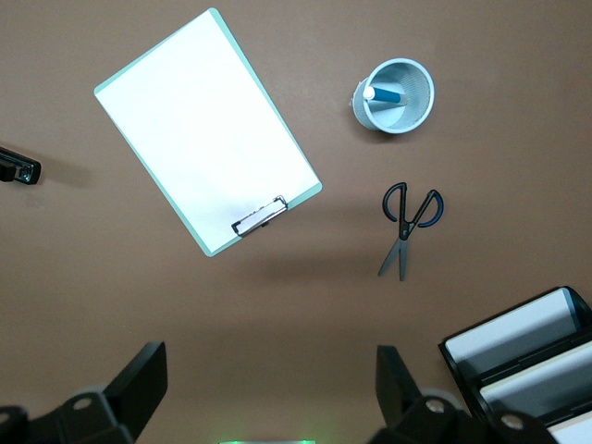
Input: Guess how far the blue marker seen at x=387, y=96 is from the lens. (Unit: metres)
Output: 0.466 m
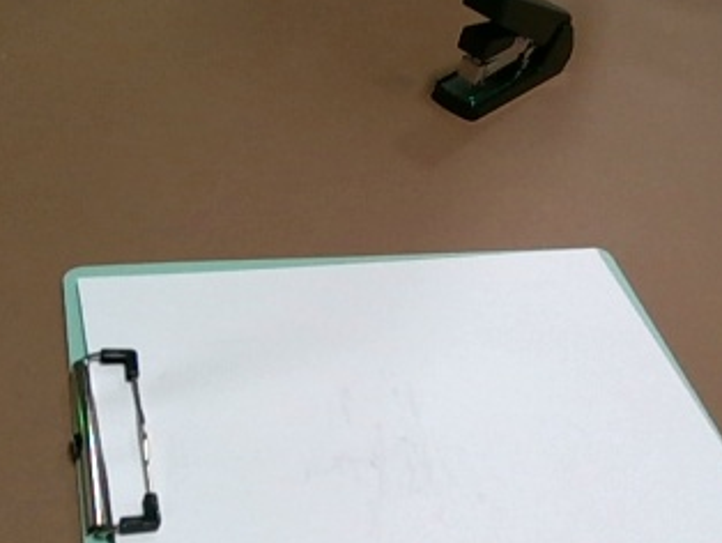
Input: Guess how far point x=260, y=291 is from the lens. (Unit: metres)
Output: 0.467 m
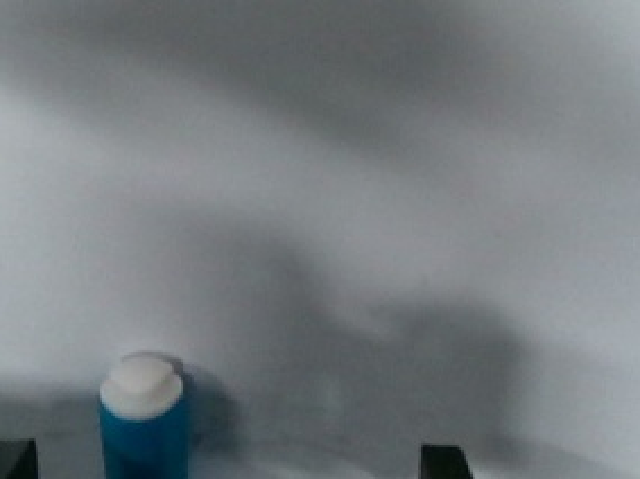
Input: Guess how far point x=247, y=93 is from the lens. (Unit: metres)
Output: 0.149 m
